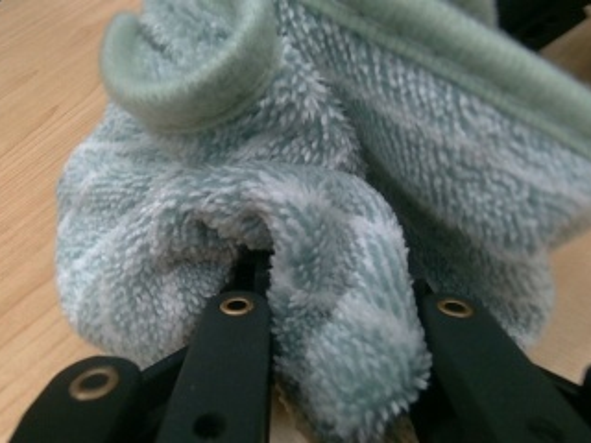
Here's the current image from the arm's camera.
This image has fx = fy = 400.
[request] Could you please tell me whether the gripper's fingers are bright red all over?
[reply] No, the gripper's fingers are black, with brass-coloured rings on them.
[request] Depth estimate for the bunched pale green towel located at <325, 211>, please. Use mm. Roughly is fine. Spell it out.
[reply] seventy-eight millimetres
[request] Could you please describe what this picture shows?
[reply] A black gripper is at a bunched-up, fluffy pale green and white cloth on a light wood-look surface.
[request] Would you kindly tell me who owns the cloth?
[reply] Sorry, I can't tell from the photo.
